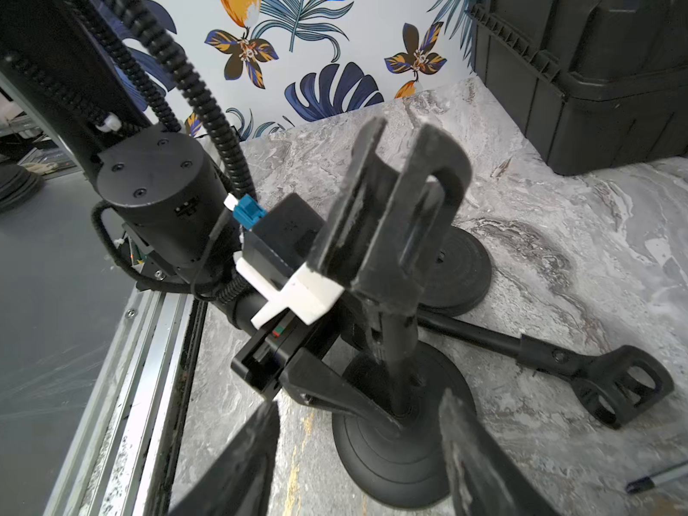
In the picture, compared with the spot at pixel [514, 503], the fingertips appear higher.
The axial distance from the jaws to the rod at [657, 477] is 4.8 cm.
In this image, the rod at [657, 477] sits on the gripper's right.
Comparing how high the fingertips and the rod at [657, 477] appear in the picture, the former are higher.
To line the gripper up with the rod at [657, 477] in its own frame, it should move 19.4 cm right and 12.1 cm down.
